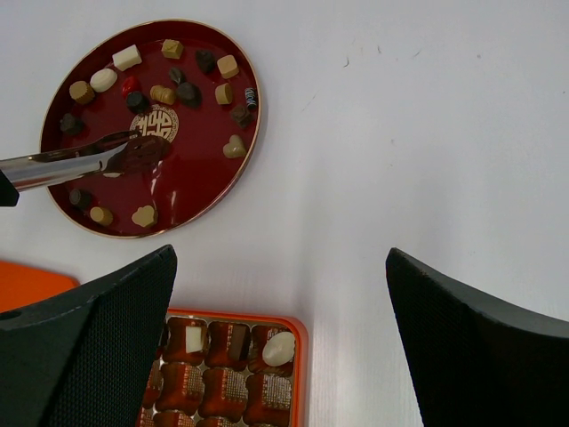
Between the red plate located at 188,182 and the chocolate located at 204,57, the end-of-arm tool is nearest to the red plate.
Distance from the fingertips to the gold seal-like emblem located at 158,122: 37.1 centimetres.
